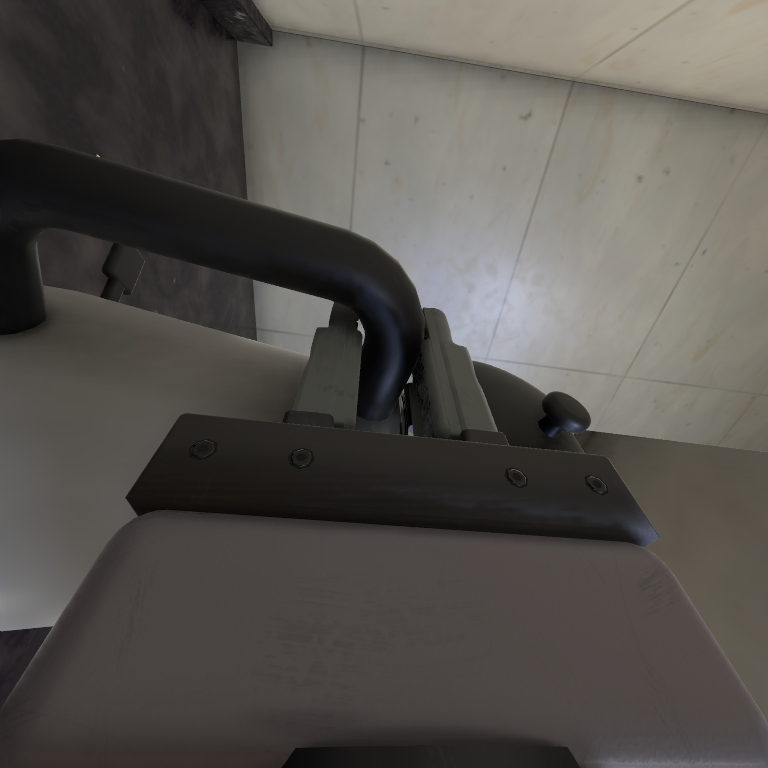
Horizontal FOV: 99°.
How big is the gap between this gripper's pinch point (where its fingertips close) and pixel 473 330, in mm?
527

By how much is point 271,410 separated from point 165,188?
79 mm

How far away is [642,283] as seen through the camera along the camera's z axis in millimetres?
590

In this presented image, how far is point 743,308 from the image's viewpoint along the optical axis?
1.993 feet

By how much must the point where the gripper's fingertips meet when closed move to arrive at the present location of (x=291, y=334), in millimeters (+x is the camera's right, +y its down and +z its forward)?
(-188, -75, 503)

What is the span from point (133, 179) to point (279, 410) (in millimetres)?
84

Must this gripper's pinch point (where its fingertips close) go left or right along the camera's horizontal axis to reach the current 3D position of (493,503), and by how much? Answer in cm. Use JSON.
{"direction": "right", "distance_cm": 1.9}

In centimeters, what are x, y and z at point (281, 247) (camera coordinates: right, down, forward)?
(-3.0, -4.1, 9.6)

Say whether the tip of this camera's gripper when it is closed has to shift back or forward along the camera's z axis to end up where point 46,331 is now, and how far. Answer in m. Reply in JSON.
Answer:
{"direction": "back", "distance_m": 0.032}

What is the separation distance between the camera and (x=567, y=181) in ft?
1.692

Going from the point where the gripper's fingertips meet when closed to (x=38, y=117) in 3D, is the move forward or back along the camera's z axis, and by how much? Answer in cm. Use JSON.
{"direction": "forward", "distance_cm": 6.3}

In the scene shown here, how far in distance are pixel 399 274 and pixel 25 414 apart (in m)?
0.129

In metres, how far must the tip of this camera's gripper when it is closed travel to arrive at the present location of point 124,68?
0.352

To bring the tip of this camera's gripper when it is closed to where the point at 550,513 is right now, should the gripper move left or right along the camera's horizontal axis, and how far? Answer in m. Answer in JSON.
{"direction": "right", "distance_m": 0.030}

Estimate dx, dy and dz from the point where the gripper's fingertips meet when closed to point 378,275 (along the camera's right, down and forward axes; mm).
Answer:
(-3, -9, -47)

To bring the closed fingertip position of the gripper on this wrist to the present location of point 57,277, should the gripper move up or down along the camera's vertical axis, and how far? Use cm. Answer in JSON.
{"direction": "up", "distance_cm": 5.4}

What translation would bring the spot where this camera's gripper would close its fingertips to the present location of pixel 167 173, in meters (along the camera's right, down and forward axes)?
(-0.231, -0.198, 0.191)

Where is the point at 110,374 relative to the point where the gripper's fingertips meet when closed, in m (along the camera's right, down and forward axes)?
(-0.101, 0.022, -0.034)

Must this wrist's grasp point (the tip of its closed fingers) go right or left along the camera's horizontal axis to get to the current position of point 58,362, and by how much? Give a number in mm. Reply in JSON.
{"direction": "left", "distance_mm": 116}

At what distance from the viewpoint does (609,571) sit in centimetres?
5.3
